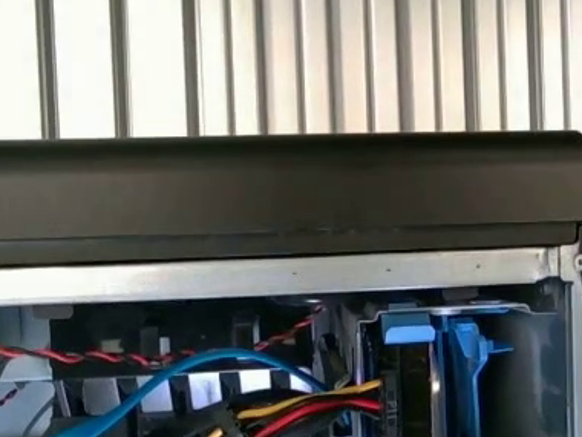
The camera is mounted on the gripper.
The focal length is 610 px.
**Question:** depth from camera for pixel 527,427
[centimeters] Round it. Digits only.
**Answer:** 22

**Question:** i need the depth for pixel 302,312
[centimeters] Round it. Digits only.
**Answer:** 24

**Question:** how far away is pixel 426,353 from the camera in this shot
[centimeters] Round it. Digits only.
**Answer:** 19

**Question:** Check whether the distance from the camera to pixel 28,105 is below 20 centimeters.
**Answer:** No.

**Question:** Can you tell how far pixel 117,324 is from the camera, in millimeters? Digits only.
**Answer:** 245

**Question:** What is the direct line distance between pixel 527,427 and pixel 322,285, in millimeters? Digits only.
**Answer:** 110

